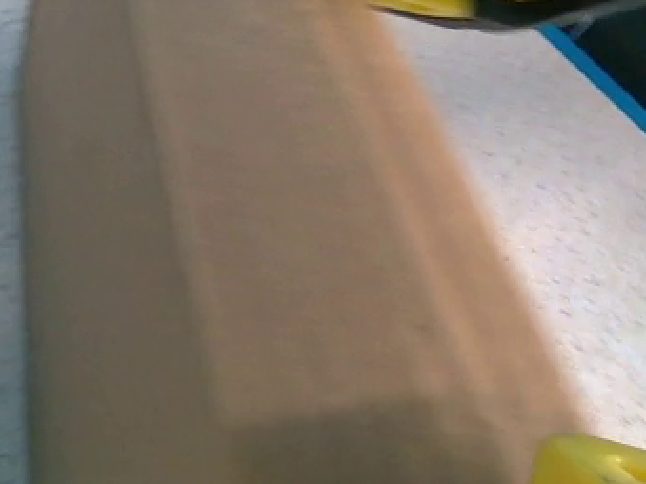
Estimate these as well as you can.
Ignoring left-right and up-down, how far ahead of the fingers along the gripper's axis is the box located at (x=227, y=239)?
0.046 metres

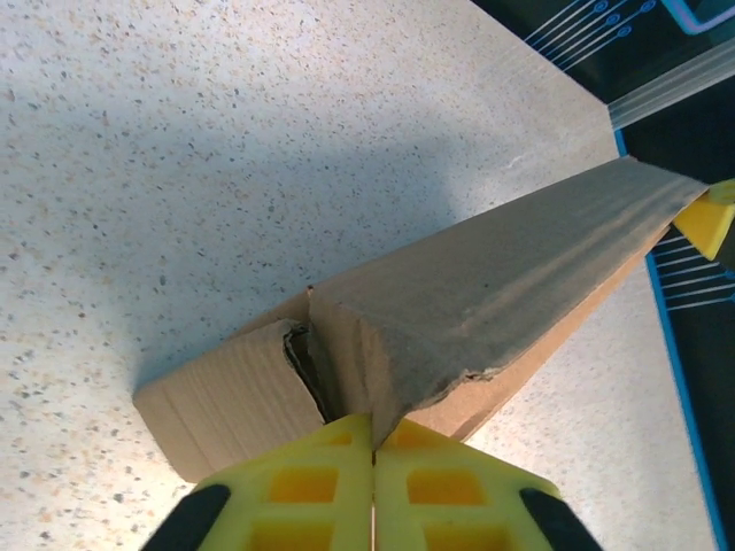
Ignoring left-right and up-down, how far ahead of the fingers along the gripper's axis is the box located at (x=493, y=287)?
0.032 metres

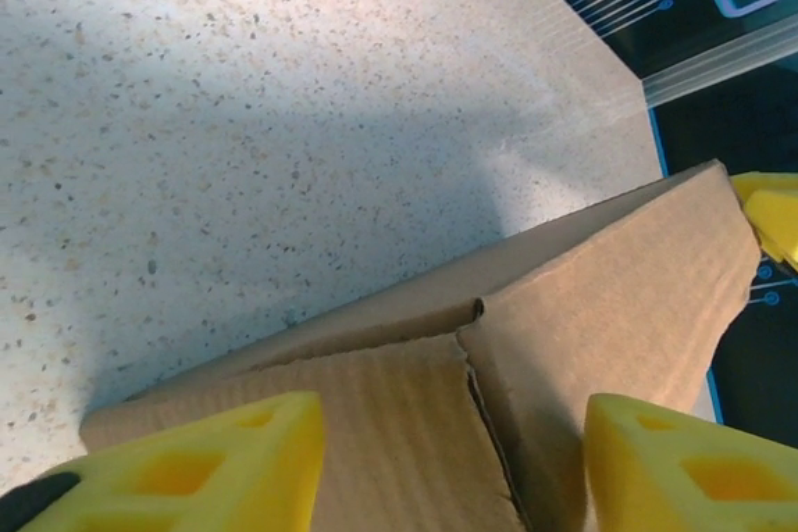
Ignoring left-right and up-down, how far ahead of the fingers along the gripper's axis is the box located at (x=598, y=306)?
0.043 metres

